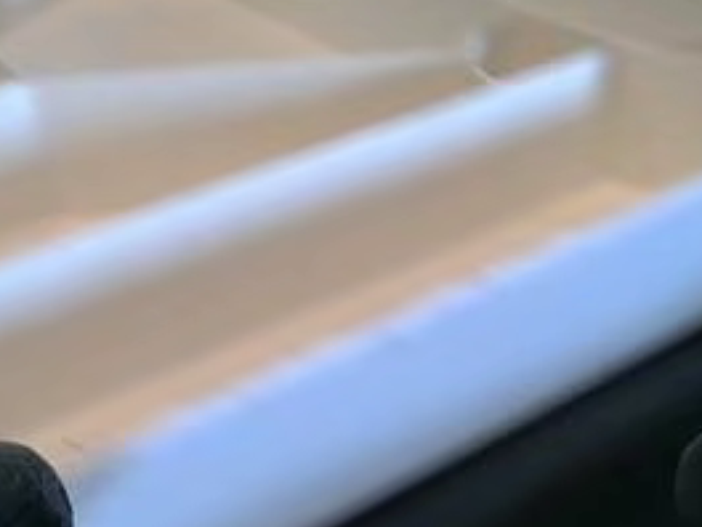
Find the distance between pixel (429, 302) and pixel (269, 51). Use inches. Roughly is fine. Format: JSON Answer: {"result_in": 7}
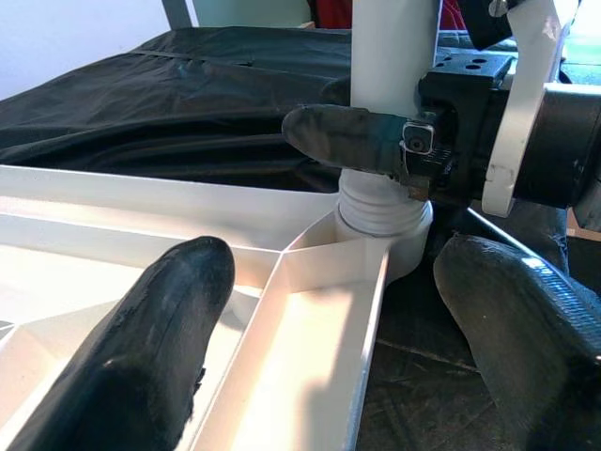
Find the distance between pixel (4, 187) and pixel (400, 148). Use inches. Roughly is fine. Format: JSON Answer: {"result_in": 13}
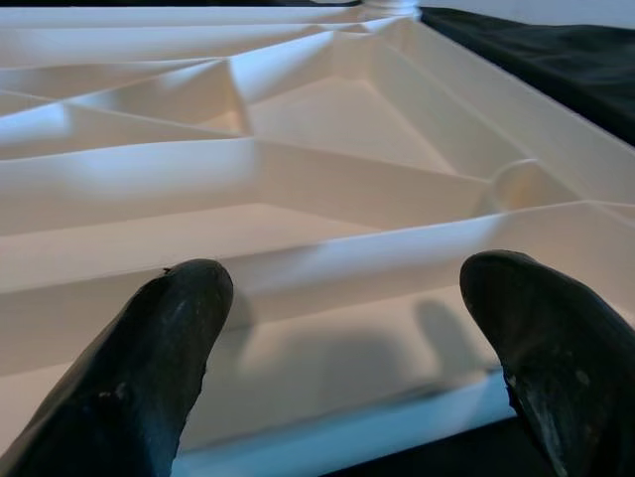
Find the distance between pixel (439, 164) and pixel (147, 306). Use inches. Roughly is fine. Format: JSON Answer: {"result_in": 7}
